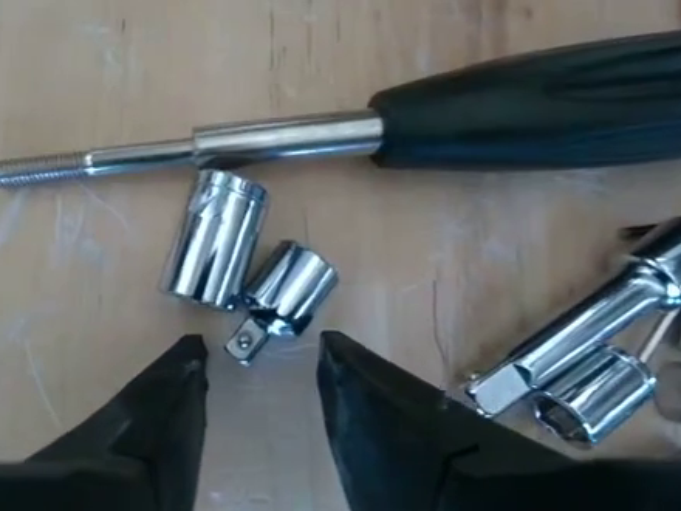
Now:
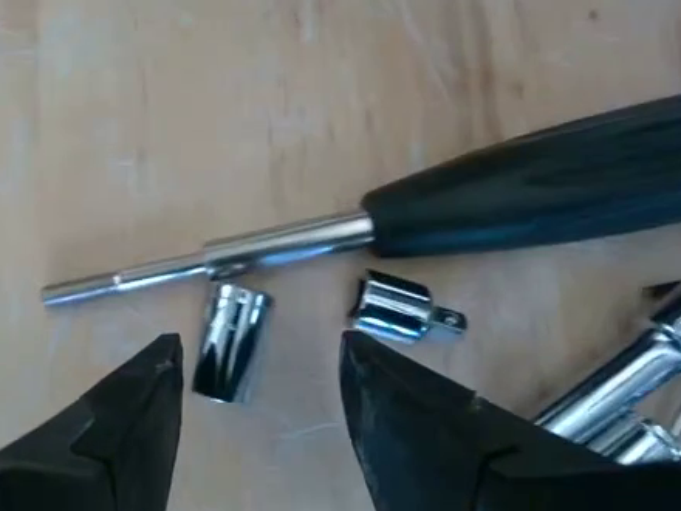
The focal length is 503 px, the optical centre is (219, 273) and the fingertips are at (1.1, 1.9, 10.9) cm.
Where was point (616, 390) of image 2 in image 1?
[594, 320]
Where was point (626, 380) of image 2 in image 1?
[604, 311]
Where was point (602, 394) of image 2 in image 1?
[580, 322]
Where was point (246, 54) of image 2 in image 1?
out of view
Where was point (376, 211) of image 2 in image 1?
[389, 113]
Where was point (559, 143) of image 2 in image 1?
[575, 57]
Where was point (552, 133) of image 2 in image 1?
[570, 50]
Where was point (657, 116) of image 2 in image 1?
[669, 42]
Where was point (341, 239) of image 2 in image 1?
[345, 139]
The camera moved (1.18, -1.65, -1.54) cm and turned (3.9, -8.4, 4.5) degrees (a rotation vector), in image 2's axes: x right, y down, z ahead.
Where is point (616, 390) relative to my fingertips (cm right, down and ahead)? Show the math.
Match in image 1: (594, 320)
Lens distortion: small
With the camera's turn undone = (594, 320) rotated by (-3.9, 8.4, -4.5) degrees = (732, 327)
Disparity in x = 732 - 616 = 116 px
Pixels from centre = 732 - 219 = 513 px
Depth = (focal length * move right - pixels from centre * move ahead) / disparity = (503 * 1.18 - 513 * (-1.54)) / 116 = (593.54 - (-790.02)) / 116 = 1383.56 / 116 = 11.9 cm
Right of the camera = (x - centre x) * depth / focal length = (616 - 219) * 11.9 / 503 = 9.4 cm
Down from the camera = (y - centre y) * depth / focal length = (390 - 273) * 11.9 / 503 = 2.8 cm
Offset = (right, down, depth) - fingertips = (9.4, 2.8, 11.9) - (1.1, 1.9, 10.9) = (8.3, 0.9, 1.0) cm
Is that point where the fingertips would close? no
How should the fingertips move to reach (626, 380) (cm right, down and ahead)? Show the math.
Match in image 1: (604, 311)
Lens distortion: small
With the camera's turn undone = (604, 311) rotated by (-3.9, 8.4, -4.5) degrees = (743, 315)
Disparity in x = 743 - 626 = 117 px
Pixels from centre = 743 - 219 = 524 px
Depth = (focal length * move right - pixels from centre * move ahead) / disparity = (503 * 1.18 - 524 * (-1.54)) / 117 = (593.54 - (-806.96)) / 117 = 1400.5 / 117 = 12.0 cm
Right of the camera = (x - centre x) * depth / focal length = (626 - 219) * 12.0 / 503 = 9.7 cm
Down from the camera = (y - centre y) * depth / focal length = (380 - 273) * 12.0 / 503 = 2.6 cm
Offset = (right, down, depth) - fingertips = (9.7, 2.6, 12.0) - (1.1, 1.9, 10.9) = (8.6, 0.7, 1.1) cm
Is that point where the fingertips would close? no
